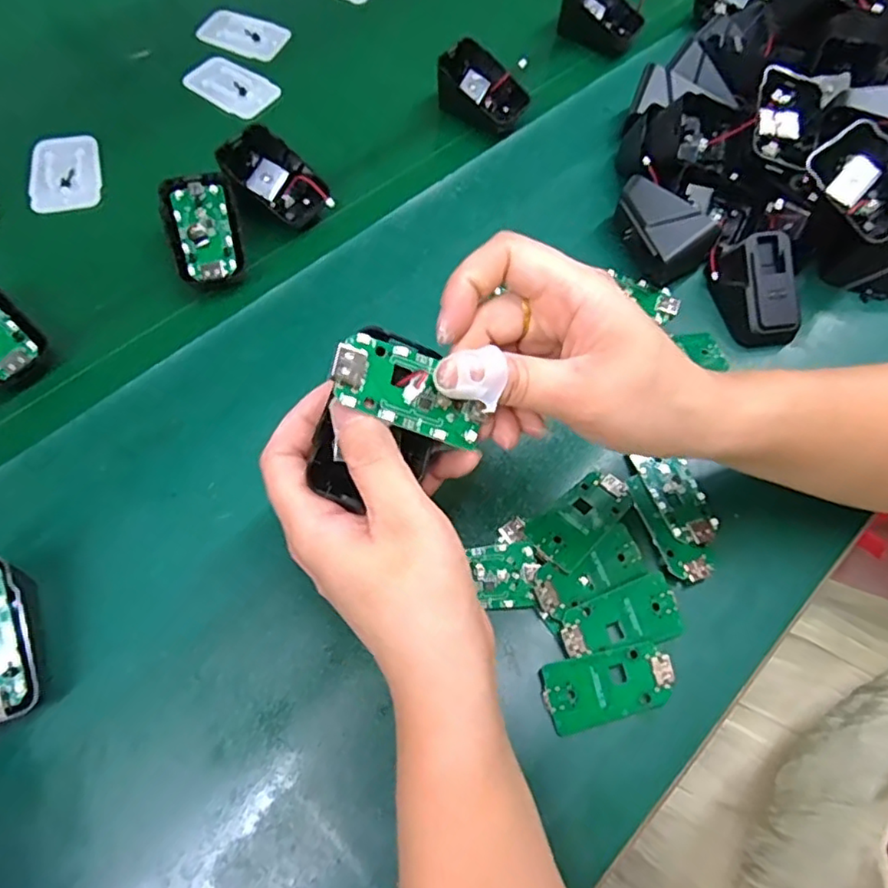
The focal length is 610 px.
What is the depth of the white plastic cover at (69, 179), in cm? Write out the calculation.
Endpoints: (64, 136), (64, 212)
Physical size: about 5.3 cm
Size in pixels = 212 - 136 = 76 px
Depth = focal length * physical size / size in pixels = 610 * 5.3 / 76 = 42.5 cm
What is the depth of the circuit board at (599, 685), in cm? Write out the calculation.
Endpoints: (543, 703), (673, 669)
Physical size: about 6.5 cm
Size in pixels = sqrt((673 - 543)^2 + (703 - 669)^2) = 134 px
Depth = focal length * physical size / size in pixels = 610 * 6.5 / 134 = 29.6 cm
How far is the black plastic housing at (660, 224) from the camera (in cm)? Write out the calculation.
Endpoints: (615, 210), (704, 261)
Physical size: about 6.7 cm
Size in pixels = sqrt((704 - 615)^2 + (261 - 210)^2) = 103 px
Depth = focal length * physical size / size in pixels = 610 * 6.7 / 103 = 39.7 cm
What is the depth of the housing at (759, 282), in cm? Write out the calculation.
Endpoints: (754, 233), (754, 348)
Physical size: about 7.3 cm
Size in pixels = 348 - 233 = 115 px
Depth = focal length * physical size / size in pixels = 610 * 7.3 / 115 = 38.7 cm
